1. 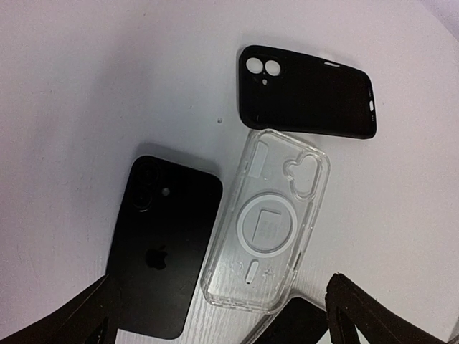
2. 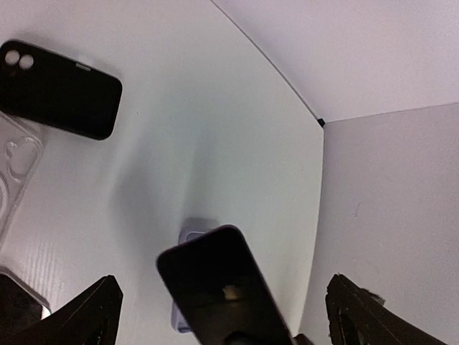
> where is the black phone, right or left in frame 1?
right
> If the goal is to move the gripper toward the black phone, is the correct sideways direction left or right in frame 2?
left
